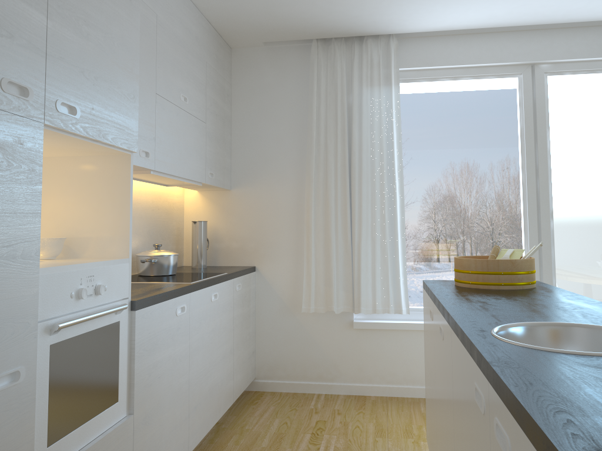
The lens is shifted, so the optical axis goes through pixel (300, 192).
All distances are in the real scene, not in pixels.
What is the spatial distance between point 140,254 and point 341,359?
1716mm

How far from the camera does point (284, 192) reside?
13.3ft

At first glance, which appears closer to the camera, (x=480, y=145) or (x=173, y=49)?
(x=173, y=49)

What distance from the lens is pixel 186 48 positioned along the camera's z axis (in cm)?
323

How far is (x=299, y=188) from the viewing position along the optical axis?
4.05 m

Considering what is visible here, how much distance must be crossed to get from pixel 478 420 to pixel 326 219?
273 cm

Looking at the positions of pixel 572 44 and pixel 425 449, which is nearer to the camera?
pixel 425 449

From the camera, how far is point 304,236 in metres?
3.96

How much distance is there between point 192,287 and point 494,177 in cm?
244

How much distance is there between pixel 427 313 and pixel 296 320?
1595 mm

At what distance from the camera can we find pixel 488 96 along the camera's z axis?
156 inches

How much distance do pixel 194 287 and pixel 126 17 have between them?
54.4 inches

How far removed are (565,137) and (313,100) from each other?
1895 millimetres

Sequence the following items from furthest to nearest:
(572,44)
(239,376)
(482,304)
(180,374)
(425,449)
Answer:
(572,44), (239,376), (425,449), (180,374), (482,304)

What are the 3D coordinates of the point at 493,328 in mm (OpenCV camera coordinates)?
(529, 373, 1428)

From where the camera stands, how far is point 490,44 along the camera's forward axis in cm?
391

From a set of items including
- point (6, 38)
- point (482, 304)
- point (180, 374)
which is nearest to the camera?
point (6, 38)

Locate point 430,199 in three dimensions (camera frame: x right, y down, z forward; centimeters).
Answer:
(99, 6, 398)

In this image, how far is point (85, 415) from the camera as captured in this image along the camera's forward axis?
1.76 metres

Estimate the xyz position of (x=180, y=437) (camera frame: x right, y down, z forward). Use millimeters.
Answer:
(-584, 1188, 2526)

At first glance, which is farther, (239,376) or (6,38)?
(239,376)

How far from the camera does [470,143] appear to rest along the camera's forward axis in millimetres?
3967

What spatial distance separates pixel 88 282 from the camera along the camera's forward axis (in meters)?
1.80
